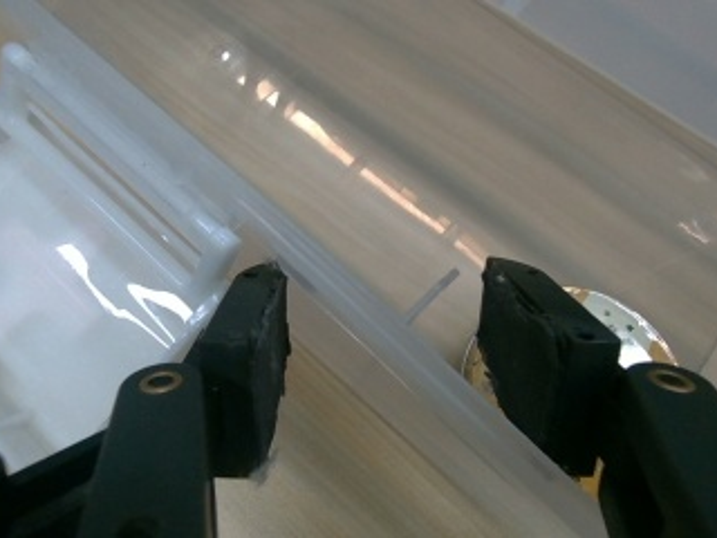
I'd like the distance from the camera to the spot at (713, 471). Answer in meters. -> 0.052
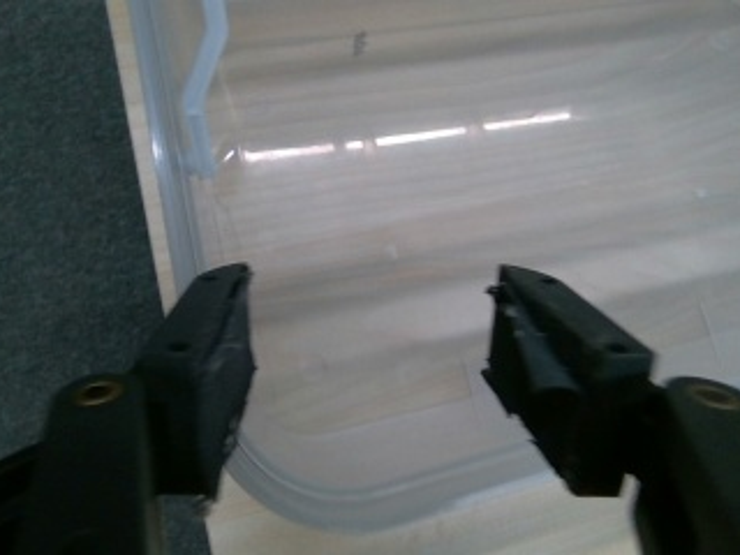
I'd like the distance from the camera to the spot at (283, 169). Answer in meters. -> 0.222
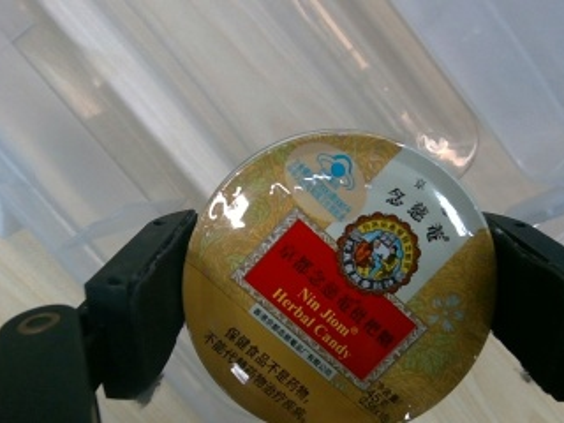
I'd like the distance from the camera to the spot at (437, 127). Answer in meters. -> 0.219
